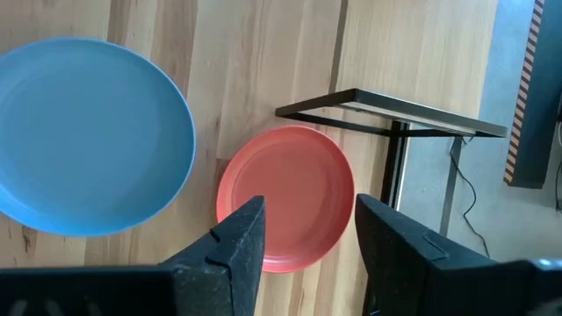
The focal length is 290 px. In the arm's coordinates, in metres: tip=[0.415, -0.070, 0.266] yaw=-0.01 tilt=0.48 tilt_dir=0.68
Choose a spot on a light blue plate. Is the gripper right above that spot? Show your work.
Light blue plate: pixel (89, 135)
Where the gripper would land: (213, 160)
Offset right in the image: about -0.134 m
Offset up in the image: about 0.032 m
Image right, in the arm's axes = (cos(yaw), sin(yaw)) = (cos(-0.01), sin(-0.01)) = (1.000, -0.010)
Image up, in the arm's axes = (-sin(yaw), cos(yaw)) = (0.010, 1.000)
Move = offset right * image right + offset up * image up = -0.134 * (1.000, -0.010) + 0.032 * (0.010, 1.000) = (-0.134, 0.033) m
Target = tip + move = (0.415, -0.070) + (-0.134, 0.033) = (0.281, -0.037) m
Length of the move = sqrt((-0.134)^2 + 0.033^2) = 0.138 m
Lined up (within 0.02 m)? 0.138 >= 0.02, so no
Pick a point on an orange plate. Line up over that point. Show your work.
Orange plate: pixel (285, 197)
Where the gripper would land: (213, 160)
Offset right in the image: about 0.099 m
Offset up in the image: about -0.054 m
Image right, in the arm's axes = (cos(yaw), sin(yaw)) = (cos(-0.01), sin(-0.01)) = (1.000, -0.010)
Image up, in the arm's axes = (-sin(yaw), cos(yaw)) = (0.010, 1.000)
Move = offset right * image right + offset up * image up = 0.099 * (1.000, -0.010) + (-0.054) * (0.010, 1.000) = (0.098, -0.055) m
Target = tip + move = (0.415, -0.070) + (0.098, -0.055) = (0.513, -0.125) m
Length of the move = sqrt(0.098^2 + (-0.055)^2) = 0.112 m
Lined up before moving (within 0.02 m)? 0.112 >= 0.02, so no
